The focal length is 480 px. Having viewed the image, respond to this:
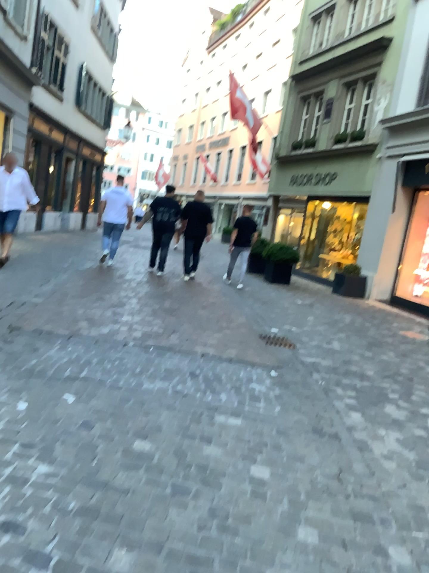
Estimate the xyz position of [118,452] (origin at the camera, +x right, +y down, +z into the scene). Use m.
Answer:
(-0.49, 0.88, 2.45)

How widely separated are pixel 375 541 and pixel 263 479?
592mm

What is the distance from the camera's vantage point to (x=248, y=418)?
3221 mm

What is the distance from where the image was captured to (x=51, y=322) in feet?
15.8

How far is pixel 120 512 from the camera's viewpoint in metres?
1.98

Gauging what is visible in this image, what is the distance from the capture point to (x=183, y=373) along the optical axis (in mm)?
3896

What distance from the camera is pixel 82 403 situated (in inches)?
118

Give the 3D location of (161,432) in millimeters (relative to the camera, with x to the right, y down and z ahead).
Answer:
(-307, 879, 2766)

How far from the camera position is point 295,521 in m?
2.15

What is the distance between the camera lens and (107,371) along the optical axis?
3.65m

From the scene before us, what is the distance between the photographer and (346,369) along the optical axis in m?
4.98

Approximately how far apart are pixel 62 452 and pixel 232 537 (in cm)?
94

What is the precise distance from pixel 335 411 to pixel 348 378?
41.5 inches

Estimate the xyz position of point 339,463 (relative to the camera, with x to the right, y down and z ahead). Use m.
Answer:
(0.75, 1.08, 2.83)

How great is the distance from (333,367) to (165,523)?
337 centimetres

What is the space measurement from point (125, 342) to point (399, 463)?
2614 millimetres

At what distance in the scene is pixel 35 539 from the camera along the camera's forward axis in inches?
68.2
